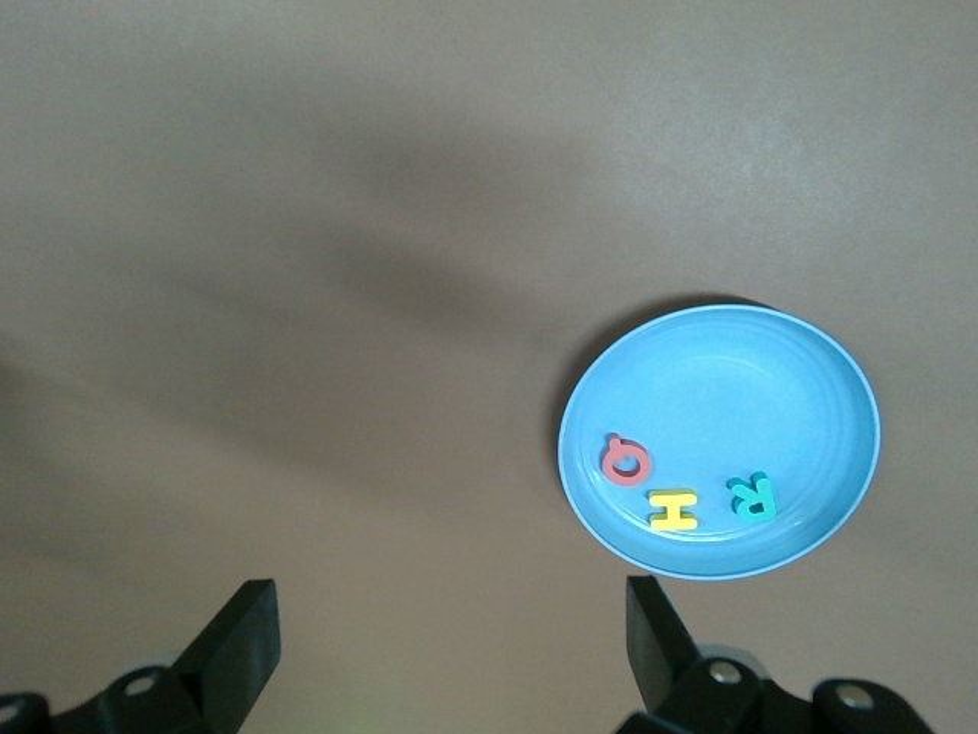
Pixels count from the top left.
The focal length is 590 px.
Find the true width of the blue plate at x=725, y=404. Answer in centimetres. Roughly 19 centimetres.
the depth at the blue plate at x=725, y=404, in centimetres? Somewhere near 38 centimetres.
